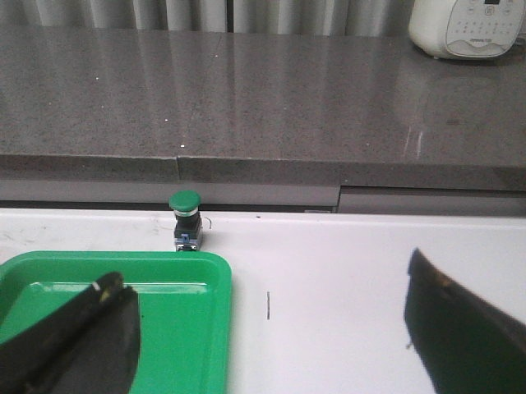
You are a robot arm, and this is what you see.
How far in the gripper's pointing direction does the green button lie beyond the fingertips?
35.3 centimeters
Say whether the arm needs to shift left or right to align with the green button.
Left
